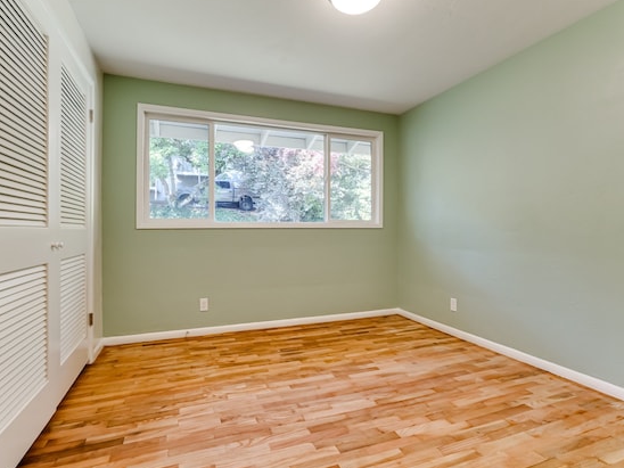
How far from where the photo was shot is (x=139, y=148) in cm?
285

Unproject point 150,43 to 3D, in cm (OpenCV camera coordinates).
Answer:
(-117, -138, 233)

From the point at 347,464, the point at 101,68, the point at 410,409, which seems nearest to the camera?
the point at 347,464

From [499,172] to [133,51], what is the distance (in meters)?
3.05

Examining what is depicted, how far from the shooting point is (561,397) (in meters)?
1.98

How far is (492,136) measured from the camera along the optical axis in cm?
277

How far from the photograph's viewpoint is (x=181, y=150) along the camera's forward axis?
10.0 ft

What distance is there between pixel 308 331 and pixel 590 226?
2.37m

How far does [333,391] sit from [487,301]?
1645 mm

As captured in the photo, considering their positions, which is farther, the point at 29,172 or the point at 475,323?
the point at 475,323

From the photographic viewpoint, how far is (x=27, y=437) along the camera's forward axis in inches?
54.8

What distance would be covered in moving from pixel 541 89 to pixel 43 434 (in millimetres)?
3696

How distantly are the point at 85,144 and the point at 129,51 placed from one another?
0.79 meters

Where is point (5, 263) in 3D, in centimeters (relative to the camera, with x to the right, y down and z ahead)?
(-116, 11, 119)

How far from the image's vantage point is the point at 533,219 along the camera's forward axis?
8.04ft

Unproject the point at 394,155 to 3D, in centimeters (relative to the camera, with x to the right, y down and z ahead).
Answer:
(99, -95, 390)

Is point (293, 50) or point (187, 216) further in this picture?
point (187, 216)

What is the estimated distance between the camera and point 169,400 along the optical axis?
190 cm

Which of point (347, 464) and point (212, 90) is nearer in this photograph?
point (347, 464)

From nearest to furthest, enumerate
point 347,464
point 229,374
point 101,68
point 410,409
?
point 347,464, point 410,409, point 229,374, point 101,68

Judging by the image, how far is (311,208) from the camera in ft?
11.7

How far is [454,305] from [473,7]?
7.89 feet

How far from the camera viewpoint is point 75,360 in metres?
2.02
